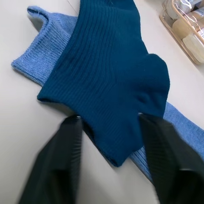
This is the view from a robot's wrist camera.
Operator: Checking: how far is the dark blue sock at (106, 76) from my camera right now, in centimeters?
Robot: Roughly 12 cm.
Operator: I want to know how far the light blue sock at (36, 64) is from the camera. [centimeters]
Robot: I'd estimate 10 cm.
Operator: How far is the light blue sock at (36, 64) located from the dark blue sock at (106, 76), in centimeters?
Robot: Approximately 5 cm.
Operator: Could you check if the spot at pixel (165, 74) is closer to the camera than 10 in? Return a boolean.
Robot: True
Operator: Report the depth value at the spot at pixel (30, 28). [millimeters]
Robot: Somewhere near 115 mm.
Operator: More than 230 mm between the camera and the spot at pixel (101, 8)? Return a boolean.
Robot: False
